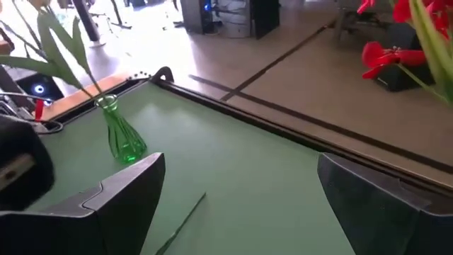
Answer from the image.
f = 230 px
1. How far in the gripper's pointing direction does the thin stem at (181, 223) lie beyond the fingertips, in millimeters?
around 173 millimeters
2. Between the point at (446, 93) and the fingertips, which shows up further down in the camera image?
the fingertips
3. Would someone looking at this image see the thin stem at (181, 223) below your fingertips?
yes
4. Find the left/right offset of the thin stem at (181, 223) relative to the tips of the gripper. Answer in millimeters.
left: 77 millimeters
